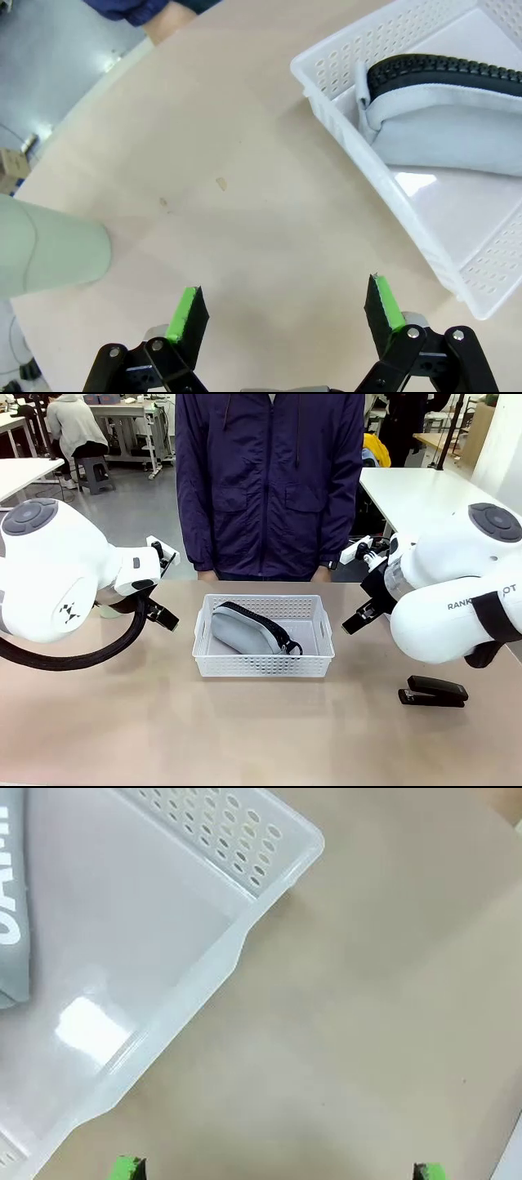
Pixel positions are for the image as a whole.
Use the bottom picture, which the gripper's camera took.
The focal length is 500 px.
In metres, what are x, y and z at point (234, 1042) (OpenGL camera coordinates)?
(-0.013, -0.029, -0.249)

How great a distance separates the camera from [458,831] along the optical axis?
0.284 m

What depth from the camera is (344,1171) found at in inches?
9.25

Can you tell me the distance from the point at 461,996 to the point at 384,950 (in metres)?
0.050

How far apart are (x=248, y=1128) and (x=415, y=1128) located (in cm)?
8.6

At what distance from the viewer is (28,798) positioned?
28.0 cm

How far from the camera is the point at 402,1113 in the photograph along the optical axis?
0.243 m

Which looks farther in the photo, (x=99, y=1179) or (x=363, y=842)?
(x=363, y=842)

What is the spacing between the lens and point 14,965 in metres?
0.227

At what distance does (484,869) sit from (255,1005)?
161mm

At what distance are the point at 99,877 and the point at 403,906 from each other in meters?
0.171

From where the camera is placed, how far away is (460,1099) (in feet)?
0.803

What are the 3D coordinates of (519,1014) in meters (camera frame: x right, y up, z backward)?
(0.146, -0.015, -0.256)

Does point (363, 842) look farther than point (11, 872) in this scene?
Yes

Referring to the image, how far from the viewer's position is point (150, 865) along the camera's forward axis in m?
0.273

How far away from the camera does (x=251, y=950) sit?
0.856ft

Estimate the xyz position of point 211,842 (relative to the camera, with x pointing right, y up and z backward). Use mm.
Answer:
(-25, 75, -256)

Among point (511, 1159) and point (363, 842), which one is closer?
point (511, 1159)

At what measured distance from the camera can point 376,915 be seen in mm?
268

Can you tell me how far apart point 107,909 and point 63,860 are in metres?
0.045

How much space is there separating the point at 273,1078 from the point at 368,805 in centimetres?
17.1
